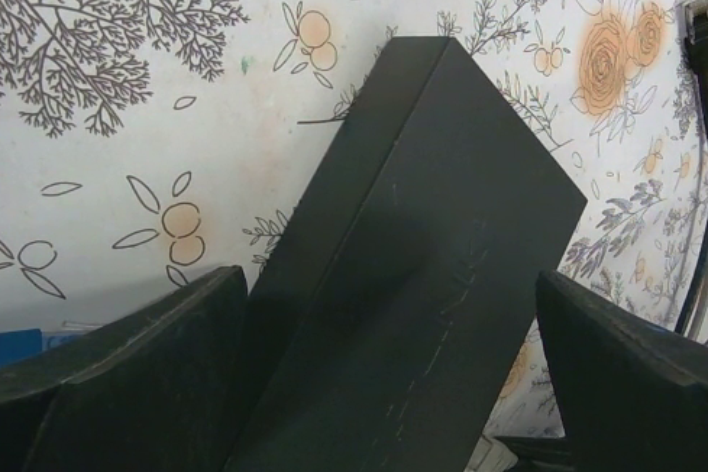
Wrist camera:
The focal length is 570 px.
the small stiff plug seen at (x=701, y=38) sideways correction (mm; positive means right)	+161
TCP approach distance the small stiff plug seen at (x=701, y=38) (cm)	17.7
